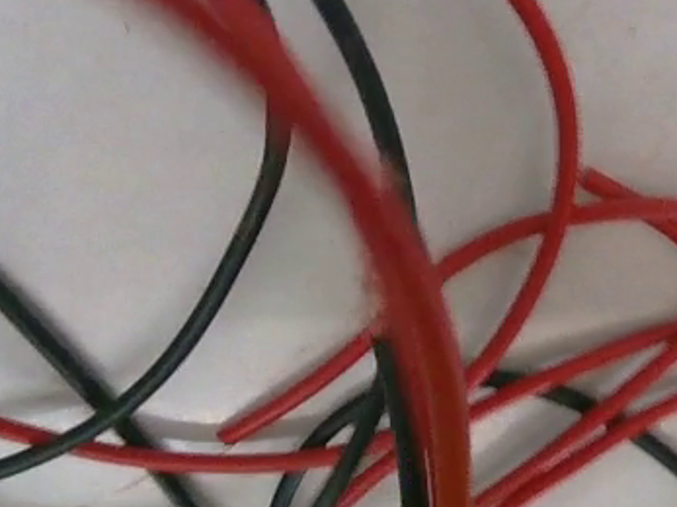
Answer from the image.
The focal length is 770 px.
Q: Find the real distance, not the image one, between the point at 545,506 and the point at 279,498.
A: 4.6 centimetres
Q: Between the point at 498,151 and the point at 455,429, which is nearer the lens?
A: the point at 455,429
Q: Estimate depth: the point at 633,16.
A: 10.6 centimetres
